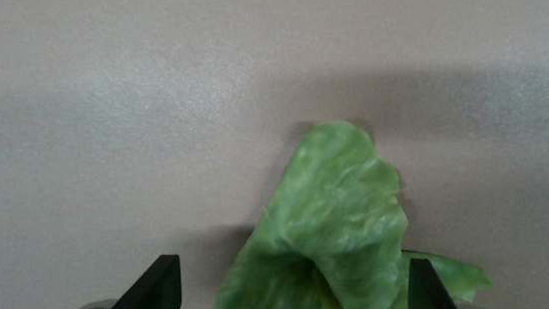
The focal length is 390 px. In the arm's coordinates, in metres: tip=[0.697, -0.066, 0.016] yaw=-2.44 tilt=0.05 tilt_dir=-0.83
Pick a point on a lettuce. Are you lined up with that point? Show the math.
Lettuce: at (338, 206)
Where the gripper would land: (296, 272)
Offset right in the image ≈ 0.018 m
Offset up in the image ≈ 0.029 m
Image right, in the arm's axes = (cos(yaw), sin(yaw)) = (cos(-2.44), sin(-2.44)) = (-0.764, -0.645)
Image up, in the arm's axes = (-sin(yaw), cos(yaw)) = (0.645, -0.764)
Move = offset right · image right + offset up · image up = 0.018 · (-0.764, -0.645) + 0.029 · (0.645, -0.764) = (0.005, -0.034) m
Target = tip + move = (0.697, -0.066) + (0.005, -0.034) = (0.702, -0.100) m
Length of the move = √(0.005² + (-0.034)²) = 0.034 m
Lined up (within 0.02 m)? 0.034 ≥ 0.02, so no
